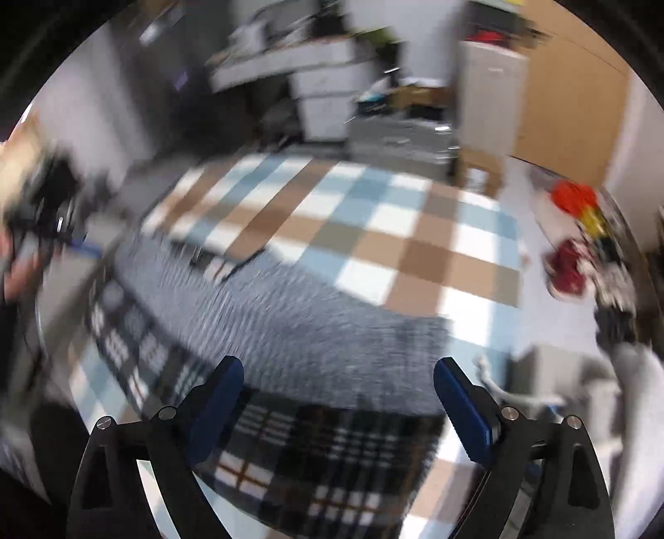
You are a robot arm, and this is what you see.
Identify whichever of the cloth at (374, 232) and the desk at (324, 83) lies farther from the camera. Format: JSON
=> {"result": "desk"}
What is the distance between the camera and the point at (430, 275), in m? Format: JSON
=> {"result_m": 0.29}
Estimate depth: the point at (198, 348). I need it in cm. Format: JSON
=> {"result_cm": 27}
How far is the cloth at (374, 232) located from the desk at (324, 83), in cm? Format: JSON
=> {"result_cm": 109}
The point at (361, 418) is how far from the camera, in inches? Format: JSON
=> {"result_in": 8}
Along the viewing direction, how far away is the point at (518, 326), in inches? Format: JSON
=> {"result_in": 9}
